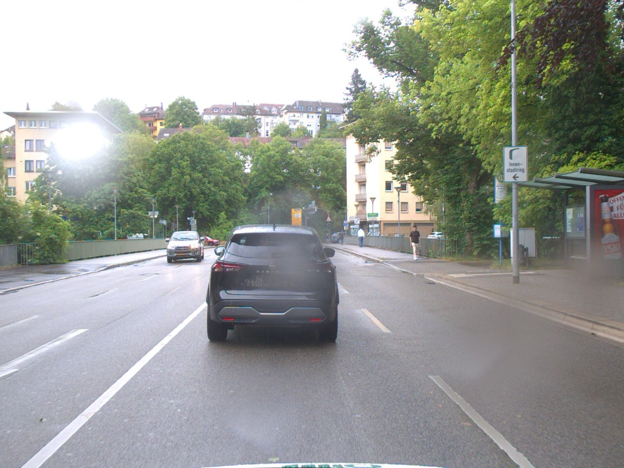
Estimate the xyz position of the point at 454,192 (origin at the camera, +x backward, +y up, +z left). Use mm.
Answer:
(-31491, 1945, -7089)

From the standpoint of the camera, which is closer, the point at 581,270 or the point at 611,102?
the point at 581,270

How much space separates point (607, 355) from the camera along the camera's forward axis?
8095 millimetres

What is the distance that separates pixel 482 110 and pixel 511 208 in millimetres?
3796

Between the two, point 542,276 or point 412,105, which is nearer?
point 542,276

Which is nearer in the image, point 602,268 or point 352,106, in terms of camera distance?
point 602,268

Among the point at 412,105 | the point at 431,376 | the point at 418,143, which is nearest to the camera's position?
the point at 431,376

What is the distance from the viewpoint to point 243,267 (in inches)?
312

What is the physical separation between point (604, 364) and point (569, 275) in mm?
11385

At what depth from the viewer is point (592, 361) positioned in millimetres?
7668

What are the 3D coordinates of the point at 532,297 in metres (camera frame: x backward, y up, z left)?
(-13.32, -1.27, -4.62)

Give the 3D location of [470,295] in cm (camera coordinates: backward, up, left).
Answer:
(-1582, -145, -395)

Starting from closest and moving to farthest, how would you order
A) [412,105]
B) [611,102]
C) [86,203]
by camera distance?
[611,102] < [412,105] < [86,203]

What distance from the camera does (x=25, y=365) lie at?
745 centimetres

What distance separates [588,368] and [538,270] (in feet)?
45.3

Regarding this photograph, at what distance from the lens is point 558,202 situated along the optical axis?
22040mm

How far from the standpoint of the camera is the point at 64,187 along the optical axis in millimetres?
73266

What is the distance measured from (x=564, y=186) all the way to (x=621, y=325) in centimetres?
1241

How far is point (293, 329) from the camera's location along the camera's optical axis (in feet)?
26.2

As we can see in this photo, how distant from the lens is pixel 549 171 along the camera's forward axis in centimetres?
2239

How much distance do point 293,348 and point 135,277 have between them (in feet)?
52.2

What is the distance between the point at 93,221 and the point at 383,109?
5011cm

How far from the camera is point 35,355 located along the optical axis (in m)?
8.16
